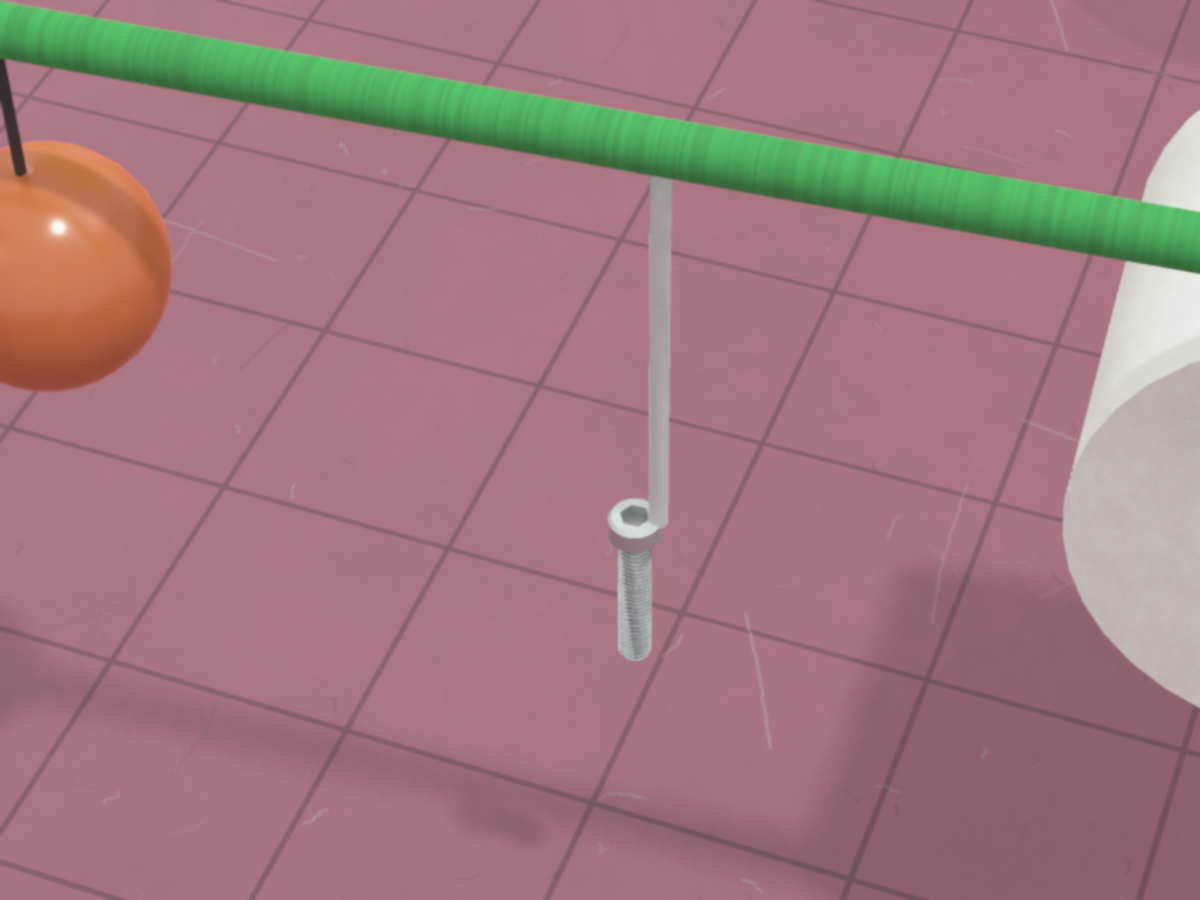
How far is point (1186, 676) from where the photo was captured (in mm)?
474

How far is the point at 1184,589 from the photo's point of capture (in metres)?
0.46

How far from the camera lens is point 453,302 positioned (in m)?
0.68

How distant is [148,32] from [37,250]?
0.150ft

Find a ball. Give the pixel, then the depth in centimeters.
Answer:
(76,268), 47.2 centimeters

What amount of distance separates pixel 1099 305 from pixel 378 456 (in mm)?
176

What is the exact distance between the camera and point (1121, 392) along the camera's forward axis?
444mm

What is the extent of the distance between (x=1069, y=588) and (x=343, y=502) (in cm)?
16.0

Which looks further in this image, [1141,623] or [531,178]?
[531,178]

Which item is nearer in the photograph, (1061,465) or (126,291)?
(126,291)

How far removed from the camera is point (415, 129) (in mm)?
439

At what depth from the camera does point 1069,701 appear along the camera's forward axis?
1.955 ft

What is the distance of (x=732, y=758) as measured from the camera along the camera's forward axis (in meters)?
0.59

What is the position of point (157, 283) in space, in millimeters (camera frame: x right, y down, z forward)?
(-75, -28, 485)

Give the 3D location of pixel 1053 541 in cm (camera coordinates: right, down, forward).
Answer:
(9.9, 2.0, 62.8)

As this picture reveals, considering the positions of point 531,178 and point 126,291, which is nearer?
point 126,291

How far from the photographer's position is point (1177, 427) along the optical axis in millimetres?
441

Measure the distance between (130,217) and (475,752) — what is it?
0.16 metres
